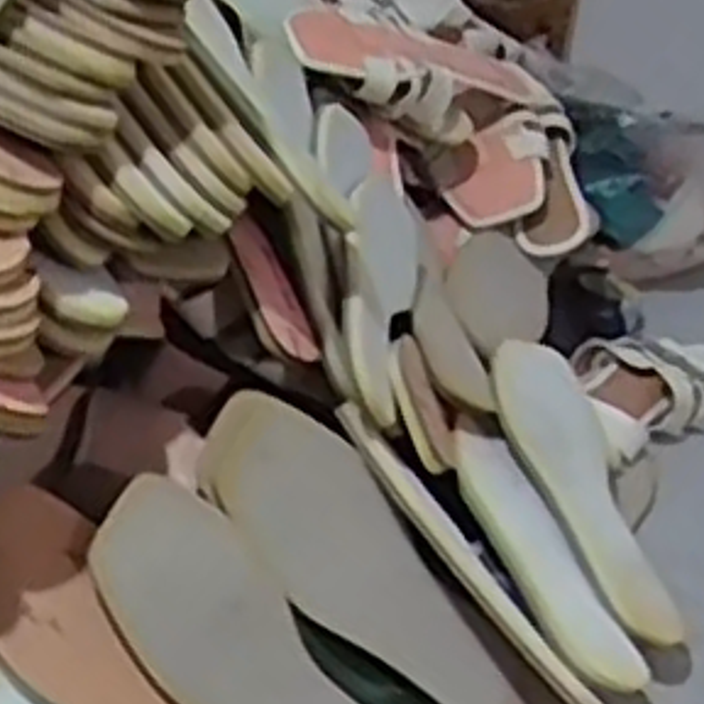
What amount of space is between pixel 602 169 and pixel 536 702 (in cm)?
49.1

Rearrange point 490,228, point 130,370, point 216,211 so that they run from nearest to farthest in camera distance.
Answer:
point 216,211
point 130,370
point 490,228

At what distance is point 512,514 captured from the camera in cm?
83.8

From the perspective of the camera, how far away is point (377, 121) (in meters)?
1.003

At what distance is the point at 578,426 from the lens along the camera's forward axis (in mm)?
897

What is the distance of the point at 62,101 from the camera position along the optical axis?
2.097ft

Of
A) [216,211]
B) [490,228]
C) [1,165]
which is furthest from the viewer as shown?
[490,228]

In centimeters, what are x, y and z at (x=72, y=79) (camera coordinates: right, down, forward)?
(-13.0, -12.7, 63.9)

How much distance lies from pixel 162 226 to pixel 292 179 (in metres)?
0.105

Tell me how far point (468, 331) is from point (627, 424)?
127 millimetres

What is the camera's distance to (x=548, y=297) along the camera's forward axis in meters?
1.043

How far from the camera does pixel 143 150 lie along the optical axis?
27.44 inches

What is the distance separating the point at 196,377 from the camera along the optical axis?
81.9 centimetres

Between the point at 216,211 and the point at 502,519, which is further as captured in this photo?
the point at 502,519

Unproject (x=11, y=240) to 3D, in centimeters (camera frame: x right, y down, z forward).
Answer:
(-15.5, -5.1, 62.8)

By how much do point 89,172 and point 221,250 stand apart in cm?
8.9

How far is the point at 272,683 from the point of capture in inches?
27.79

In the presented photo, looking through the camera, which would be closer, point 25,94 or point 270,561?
point 25,94

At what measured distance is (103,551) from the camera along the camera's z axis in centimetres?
68.6

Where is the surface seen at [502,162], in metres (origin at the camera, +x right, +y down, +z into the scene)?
(0.114, -0.143, 1.030)

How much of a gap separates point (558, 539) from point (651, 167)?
0.402 m

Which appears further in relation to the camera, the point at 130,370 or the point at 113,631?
the point at 130,370

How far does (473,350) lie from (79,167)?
1.143 feet
